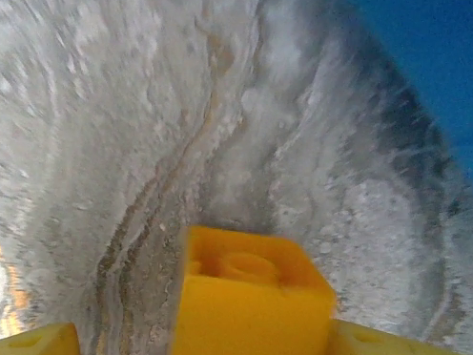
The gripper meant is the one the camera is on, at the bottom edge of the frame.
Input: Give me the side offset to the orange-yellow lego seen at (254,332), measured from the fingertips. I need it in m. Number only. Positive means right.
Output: 0.012
